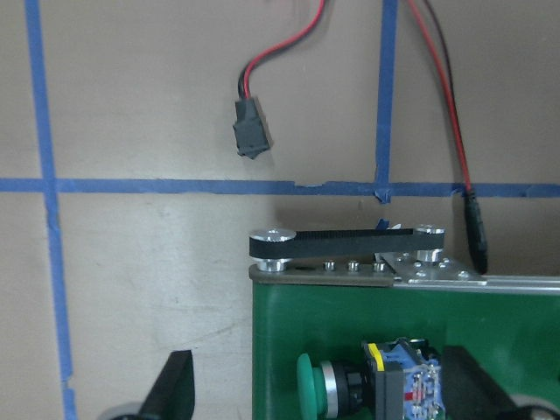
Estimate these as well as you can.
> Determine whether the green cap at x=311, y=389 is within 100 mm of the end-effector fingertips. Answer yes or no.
yes
